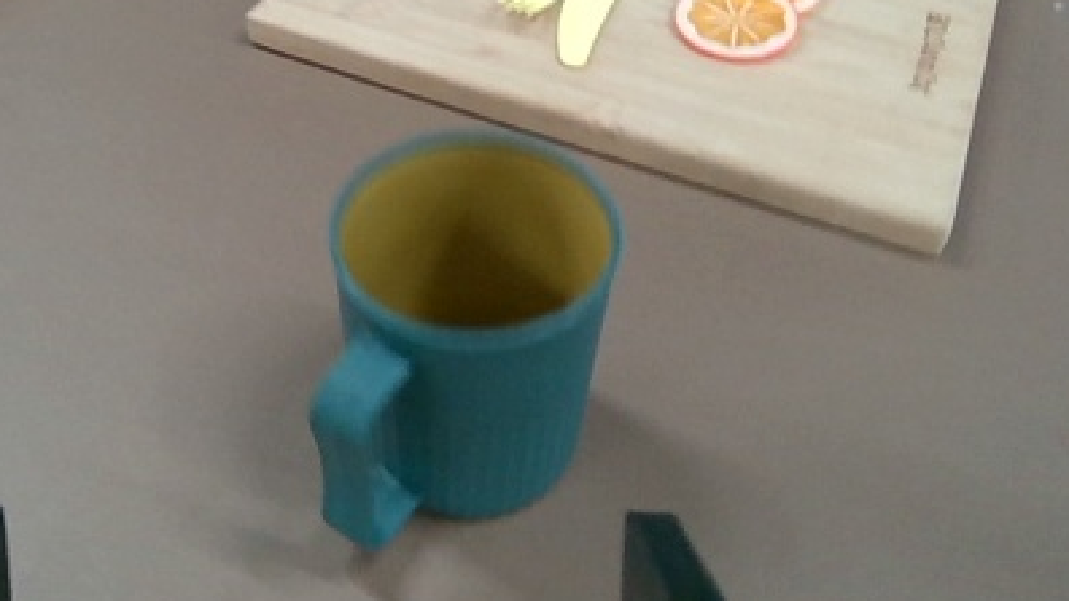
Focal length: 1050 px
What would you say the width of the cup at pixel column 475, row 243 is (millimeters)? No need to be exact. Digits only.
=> 70
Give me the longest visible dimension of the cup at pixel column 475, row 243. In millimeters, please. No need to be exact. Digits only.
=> 119
